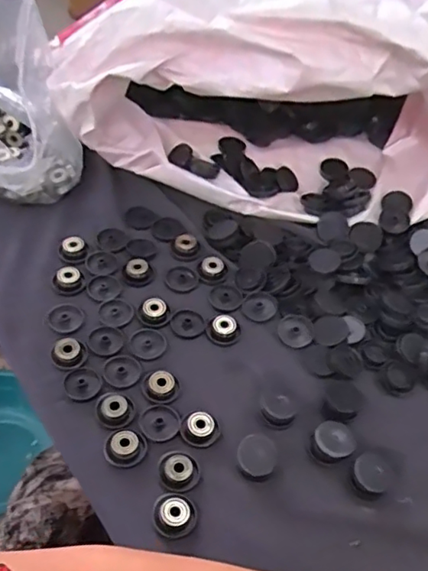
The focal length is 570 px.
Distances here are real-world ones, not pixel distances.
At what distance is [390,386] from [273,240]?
0.646 ft

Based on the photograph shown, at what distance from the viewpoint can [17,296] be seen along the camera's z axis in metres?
0.55

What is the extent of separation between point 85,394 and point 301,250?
27.4 cm

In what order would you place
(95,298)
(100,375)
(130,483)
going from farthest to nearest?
(95,298), (100,375), (130,483)

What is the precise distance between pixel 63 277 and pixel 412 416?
35.2 cm

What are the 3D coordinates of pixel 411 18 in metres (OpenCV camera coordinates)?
(0.173, -0.233, 0.548)

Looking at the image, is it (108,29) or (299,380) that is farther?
(108,29)

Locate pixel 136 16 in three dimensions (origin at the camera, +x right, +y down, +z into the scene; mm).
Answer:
(-74, -247, 558)

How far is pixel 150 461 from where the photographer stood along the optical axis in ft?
1.45

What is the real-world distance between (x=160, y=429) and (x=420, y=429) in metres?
0.23

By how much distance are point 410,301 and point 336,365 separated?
114mm

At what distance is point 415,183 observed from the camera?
689 millimetres

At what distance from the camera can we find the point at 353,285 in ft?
1.93

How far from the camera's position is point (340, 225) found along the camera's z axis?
64.1cm

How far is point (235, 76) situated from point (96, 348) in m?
0.29

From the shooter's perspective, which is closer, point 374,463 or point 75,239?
point 374,463

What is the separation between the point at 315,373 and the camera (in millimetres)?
519

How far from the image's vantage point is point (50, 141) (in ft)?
1.91

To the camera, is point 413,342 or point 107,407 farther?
point 413,342

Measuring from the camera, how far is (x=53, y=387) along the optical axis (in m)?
0.48

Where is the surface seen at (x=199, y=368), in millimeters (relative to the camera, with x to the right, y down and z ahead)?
(-13, 76, 506)

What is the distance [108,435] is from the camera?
1.500 ft

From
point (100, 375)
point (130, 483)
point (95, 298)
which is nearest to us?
point (130, 483)
